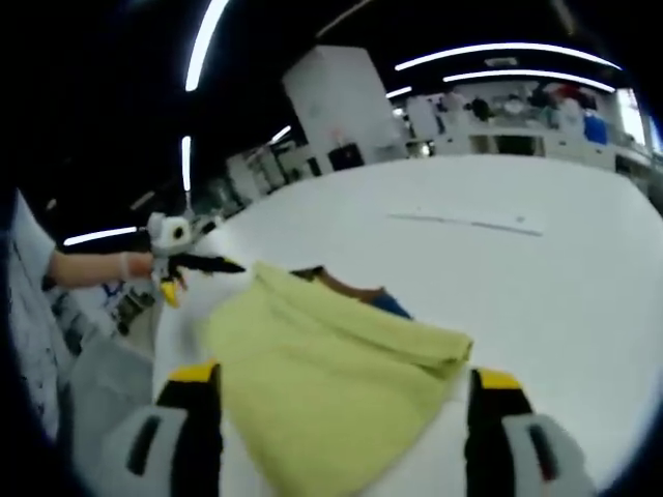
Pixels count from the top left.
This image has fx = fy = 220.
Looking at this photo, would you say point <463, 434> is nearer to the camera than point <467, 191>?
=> yes
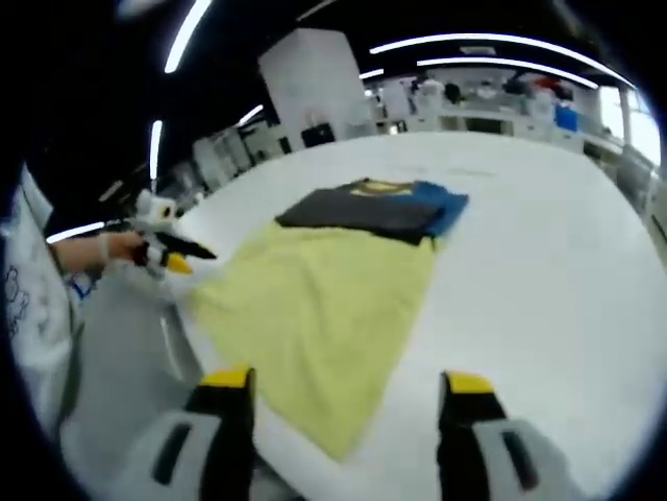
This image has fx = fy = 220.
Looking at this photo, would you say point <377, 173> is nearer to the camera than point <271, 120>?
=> yes
